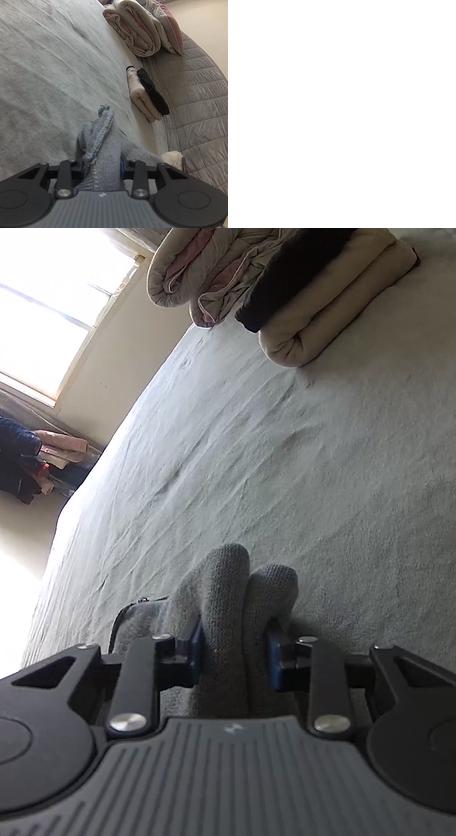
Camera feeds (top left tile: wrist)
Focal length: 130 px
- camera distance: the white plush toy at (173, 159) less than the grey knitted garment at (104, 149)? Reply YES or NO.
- NO.
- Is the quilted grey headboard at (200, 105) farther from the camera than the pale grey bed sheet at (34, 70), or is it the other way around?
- The quilted grey headboard.
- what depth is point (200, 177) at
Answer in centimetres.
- About 54.6 centimeters.
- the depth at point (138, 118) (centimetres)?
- About 43.2 centimeters.
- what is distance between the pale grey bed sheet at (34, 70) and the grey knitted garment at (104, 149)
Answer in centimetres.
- About 12.9 centimeters.
